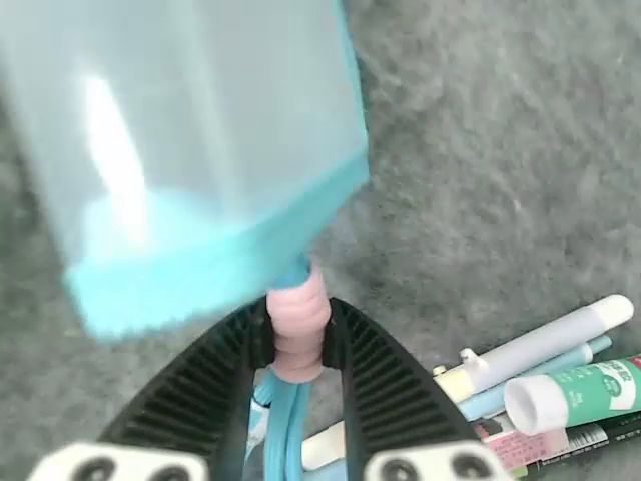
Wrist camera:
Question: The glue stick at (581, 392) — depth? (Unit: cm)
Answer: About 16.8 cm

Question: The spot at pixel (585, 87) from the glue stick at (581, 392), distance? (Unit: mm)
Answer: About 119 mm

